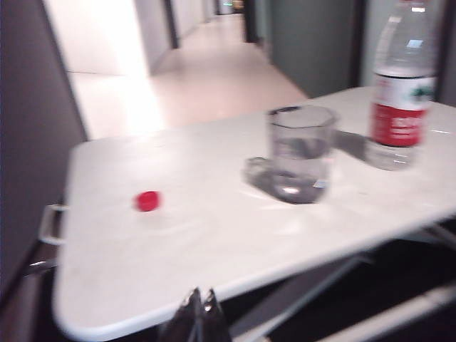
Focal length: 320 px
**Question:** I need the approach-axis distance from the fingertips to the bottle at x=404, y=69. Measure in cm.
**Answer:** 34.2 centimetres

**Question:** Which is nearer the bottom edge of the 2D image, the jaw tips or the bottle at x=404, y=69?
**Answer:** The jaw tips

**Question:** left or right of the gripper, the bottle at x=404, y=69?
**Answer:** Right

